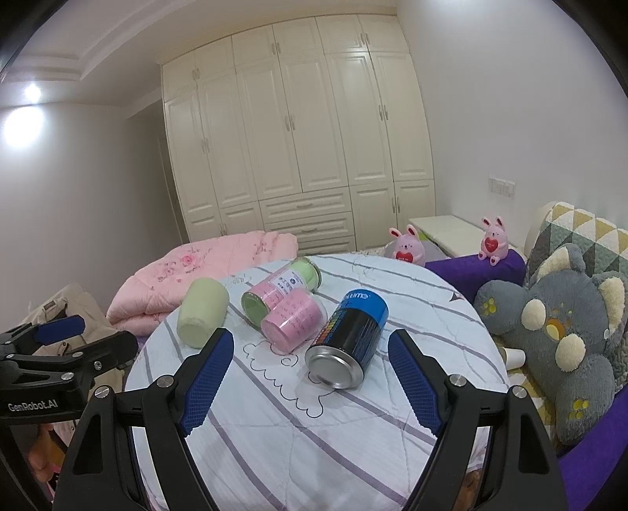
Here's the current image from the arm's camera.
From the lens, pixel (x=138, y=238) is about 252.5 centimetres away.
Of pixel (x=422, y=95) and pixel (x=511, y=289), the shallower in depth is pixel (x=511, y=289).
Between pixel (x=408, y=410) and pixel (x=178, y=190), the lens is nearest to pixel (x=408, y=410).
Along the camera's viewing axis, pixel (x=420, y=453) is 14.6 centimetres out.
